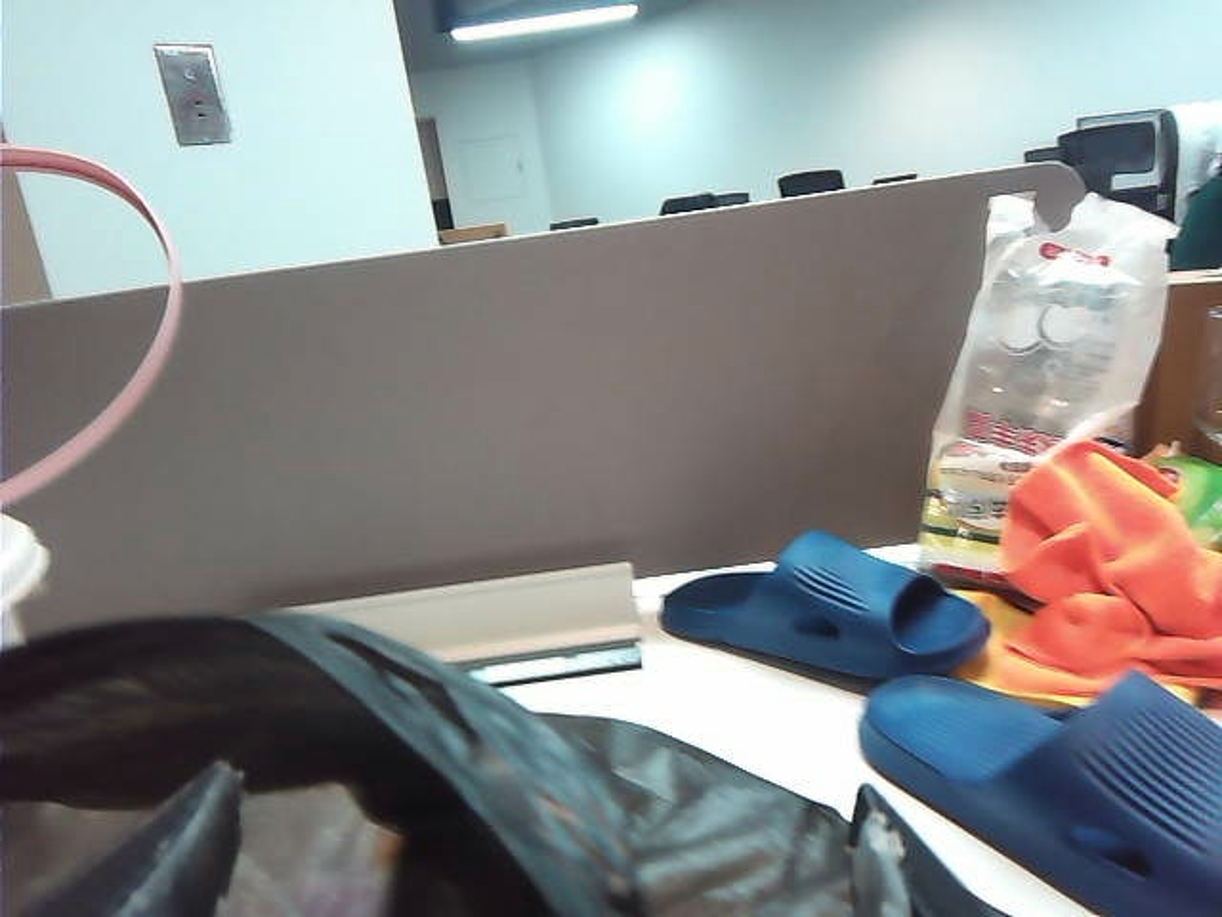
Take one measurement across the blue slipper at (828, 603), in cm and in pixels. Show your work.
True size ≈ 9.9 cm
Edge pixels: (815, 665), (843, 541)
Apparent size = √((843 − 815)² + (665 − 541)²) = 127 px
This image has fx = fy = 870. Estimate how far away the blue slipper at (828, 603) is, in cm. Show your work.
Depth = focal length × true size ÷ apparent size = 870 × 9.9 ÷ 127 = 67.8 cm
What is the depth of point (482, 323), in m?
0.746
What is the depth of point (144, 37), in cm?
197.1
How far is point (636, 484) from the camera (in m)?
0.792
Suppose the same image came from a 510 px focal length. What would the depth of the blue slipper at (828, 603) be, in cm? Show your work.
Depth = focal length × true size ÷ apparent size = 510 × 9.9 ÷ 127 = 39.8 cm
